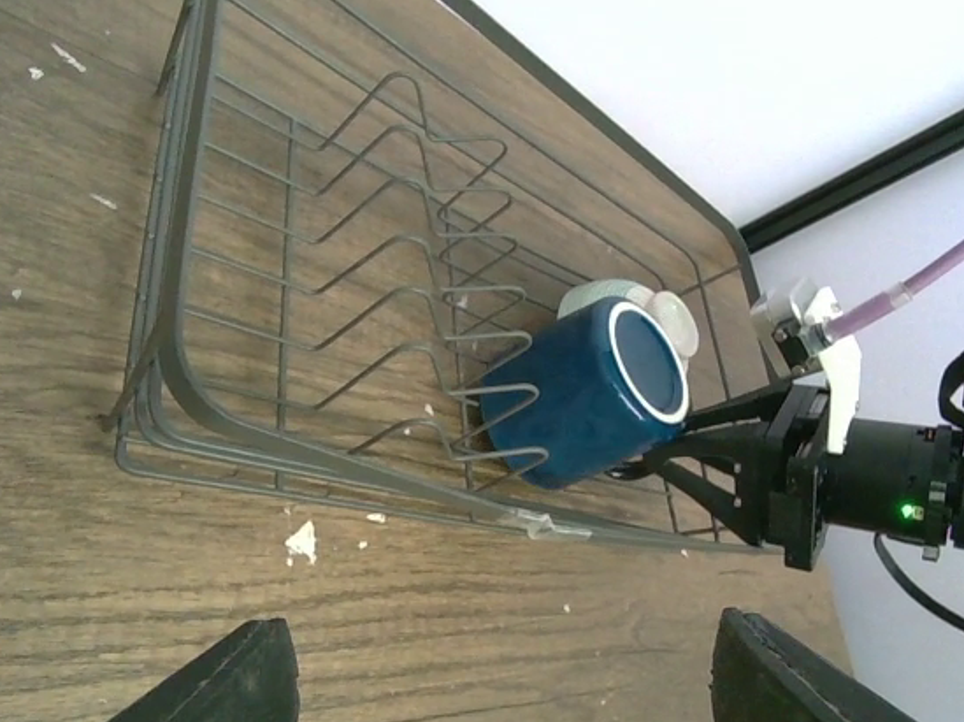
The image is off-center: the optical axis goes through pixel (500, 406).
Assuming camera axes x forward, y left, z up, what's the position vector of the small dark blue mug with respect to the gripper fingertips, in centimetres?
[24.0, -5.0, 5.3]
